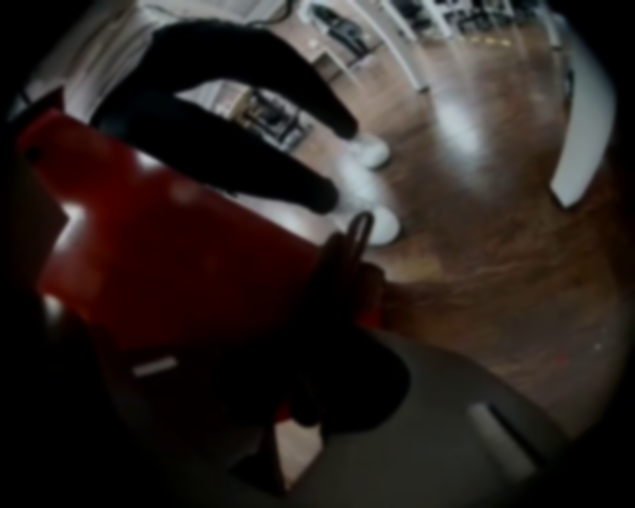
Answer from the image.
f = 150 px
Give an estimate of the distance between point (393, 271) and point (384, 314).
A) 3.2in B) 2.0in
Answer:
A) 3.2in
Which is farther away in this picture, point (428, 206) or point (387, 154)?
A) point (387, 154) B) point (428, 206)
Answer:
A) point (387, 154)
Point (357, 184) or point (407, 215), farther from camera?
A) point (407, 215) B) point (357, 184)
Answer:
B) point (357, 184)
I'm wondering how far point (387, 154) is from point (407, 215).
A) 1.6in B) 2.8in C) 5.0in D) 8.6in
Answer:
D) 8.6in
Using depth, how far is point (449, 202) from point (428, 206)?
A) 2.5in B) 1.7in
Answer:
B) 1.7in
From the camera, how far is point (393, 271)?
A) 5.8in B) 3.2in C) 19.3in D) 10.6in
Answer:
D) 10.6in
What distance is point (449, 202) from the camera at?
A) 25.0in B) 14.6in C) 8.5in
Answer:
C) 8.5in
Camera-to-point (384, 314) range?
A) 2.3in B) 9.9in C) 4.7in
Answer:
B) 9.9in
